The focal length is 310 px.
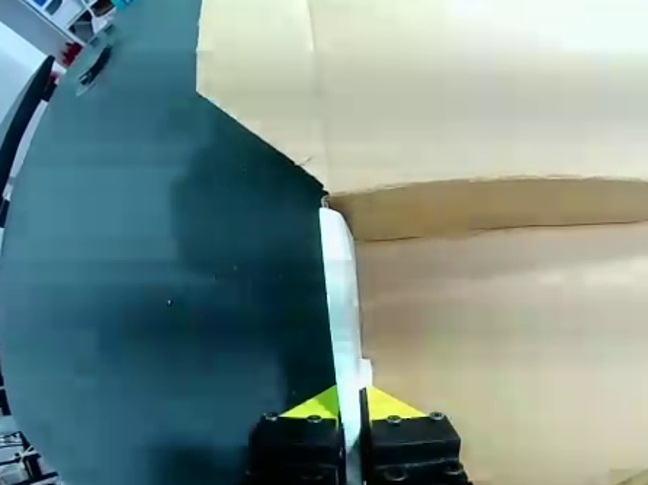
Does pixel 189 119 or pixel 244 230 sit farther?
pixel 189 119

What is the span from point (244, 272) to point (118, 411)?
5.19 inches

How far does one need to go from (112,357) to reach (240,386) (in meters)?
0.100

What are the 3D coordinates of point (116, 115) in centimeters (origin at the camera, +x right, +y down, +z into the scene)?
(-18.6, -11.8, 21.1)

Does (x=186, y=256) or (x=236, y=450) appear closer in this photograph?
(x=236, y=450)

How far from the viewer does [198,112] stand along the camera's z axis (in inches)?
6.79

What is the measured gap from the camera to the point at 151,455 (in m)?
0.127

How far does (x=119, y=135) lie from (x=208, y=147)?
0.372 ft

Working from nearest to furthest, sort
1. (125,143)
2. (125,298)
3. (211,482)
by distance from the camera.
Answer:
(211,482), (125,298), (125,143)

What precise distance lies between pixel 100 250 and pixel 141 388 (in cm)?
9.7

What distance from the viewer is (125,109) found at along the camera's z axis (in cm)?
20.8

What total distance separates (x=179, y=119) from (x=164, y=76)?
2.83 inches

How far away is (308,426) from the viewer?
7.0 centimetres

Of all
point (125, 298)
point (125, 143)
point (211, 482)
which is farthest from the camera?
point (125, 143)

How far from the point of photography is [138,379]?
0.456 ft

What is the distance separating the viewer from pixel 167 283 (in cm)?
14.6

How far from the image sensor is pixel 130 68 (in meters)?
0.233

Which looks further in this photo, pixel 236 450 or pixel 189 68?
pixel 189 68

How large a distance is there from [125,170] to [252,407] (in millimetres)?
178

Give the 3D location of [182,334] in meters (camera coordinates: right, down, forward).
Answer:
(-0.071, 0.044, 0.136)

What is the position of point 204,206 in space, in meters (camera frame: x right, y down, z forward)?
(-0.062, -0.019, 0.150)

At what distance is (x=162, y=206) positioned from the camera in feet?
0.525

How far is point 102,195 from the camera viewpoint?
0.609ft
